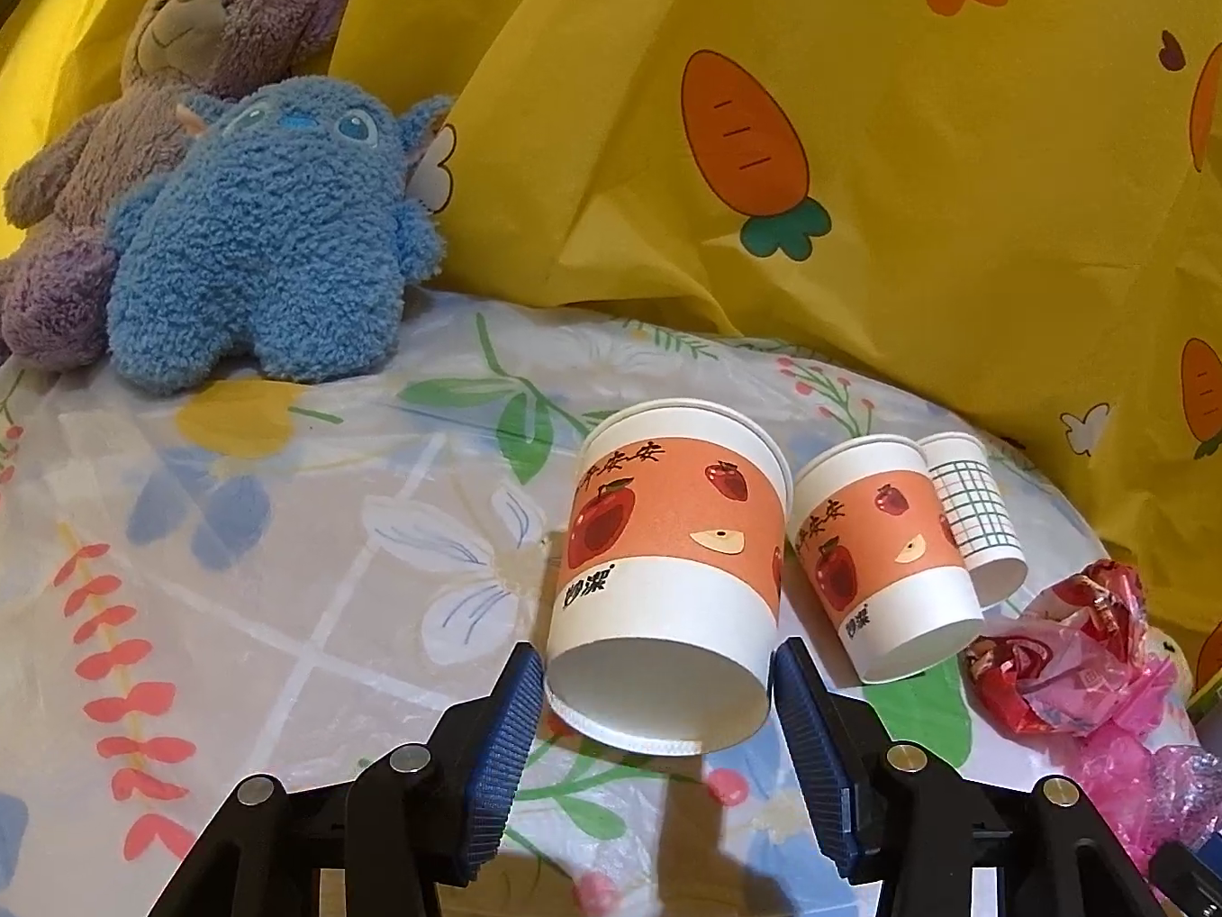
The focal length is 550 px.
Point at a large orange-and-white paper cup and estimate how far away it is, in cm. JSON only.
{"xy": [667, 599], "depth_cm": 11.0}
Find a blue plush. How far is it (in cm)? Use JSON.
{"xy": [283, 245], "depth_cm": 18.3}
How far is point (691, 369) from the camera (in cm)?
32.4
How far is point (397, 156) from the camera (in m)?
0.23
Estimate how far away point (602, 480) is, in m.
0.14
